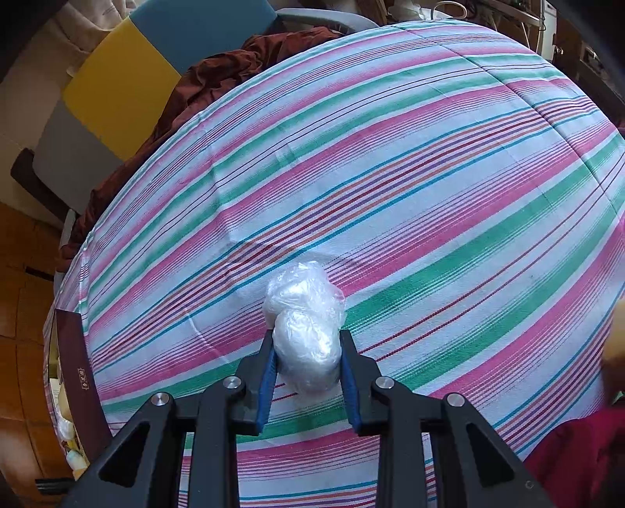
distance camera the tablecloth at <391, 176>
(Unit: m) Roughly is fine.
0.15

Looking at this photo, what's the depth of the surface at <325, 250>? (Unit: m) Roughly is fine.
0.15

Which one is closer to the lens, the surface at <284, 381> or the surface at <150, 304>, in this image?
surface at <284, 381>

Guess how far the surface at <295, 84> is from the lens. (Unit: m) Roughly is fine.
0.21

